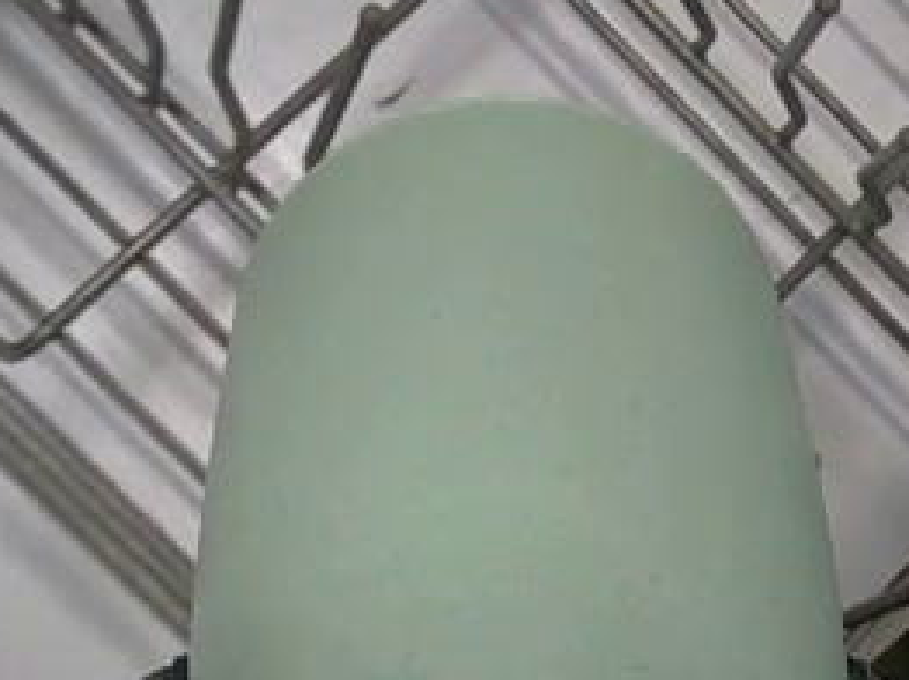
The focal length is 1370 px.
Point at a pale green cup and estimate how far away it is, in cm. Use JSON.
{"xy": [518, 671], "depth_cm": 10.8}
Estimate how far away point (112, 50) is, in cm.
33.2
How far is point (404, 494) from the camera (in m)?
0.119
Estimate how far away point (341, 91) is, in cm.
32.3
